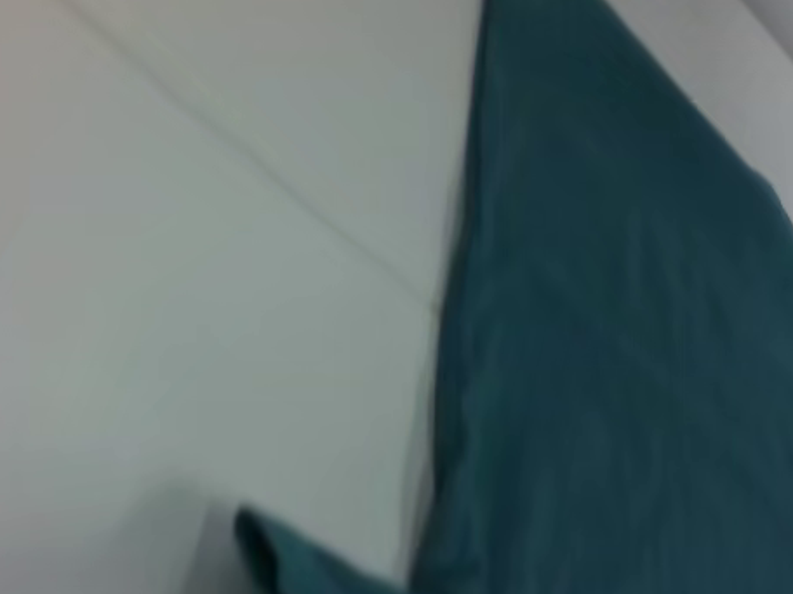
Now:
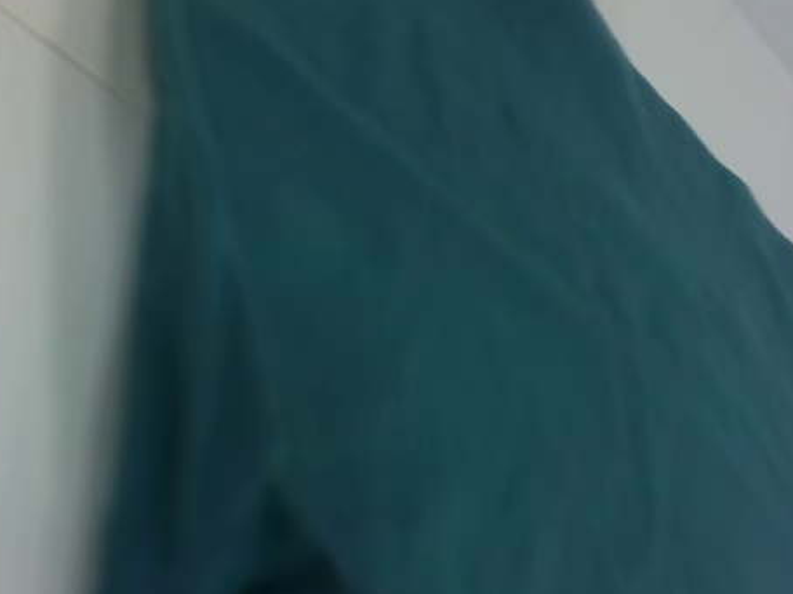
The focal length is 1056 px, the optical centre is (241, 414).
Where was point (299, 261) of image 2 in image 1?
[583, 449]
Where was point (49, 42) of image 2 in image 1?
[424, 293]
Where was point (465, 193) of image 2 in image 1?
[689, 381]
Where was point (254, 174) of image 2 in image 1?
[550, 381]
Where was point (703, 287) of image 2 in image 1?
out of view
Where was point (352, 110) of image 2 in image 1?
[608, 319]
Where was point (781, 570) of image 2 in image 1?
out of view
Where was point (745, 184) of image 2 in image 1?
out of view
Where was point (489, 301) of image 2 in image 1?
[710, 474]
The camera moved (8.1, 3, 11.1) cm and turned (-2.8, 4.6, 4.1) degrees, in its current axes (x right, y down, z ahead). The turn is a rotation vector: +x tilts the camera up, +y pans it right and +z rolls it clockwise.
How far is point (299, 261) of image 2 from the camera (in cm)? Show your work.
Match in image 1: (583, 449)
Lens distortion: small
Without the rotation = (583, 449) rotated by (2.8, -4.6, -4.1) degrees = (491, 376)
Parallax in x = 491 − 299 = 192 px
Pixels from centre = 491 − 241 = 250 px
Depth = (focal length × move right − pixels from centre × move ahead) / parallax = (1056 × 8.1 − 250 × 11.1) / 192 = (8553.6 − 2775) / 192 = 5778.6 / 192 = 30.1 cm
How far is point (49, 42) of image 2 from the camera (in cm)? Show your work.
Match in image 1: (424, 293)
Lens distortion: small
Without the rotation = (424, 293) rotated by (2.8, -4.6, -4.1) degrees = (328, 232)
Parallax in x = 328 − 49 = 279 px
Pixels from centre = 328 − 241 = 87 px
Depth = (focal length × move right − pixels from centre × move ahead) / parallax = (1056 × 8.1 − 87 × 11.1) / 279 = (8553.6 − 965.7) / 279 = 7587.9 / 279 = 27.2 cm
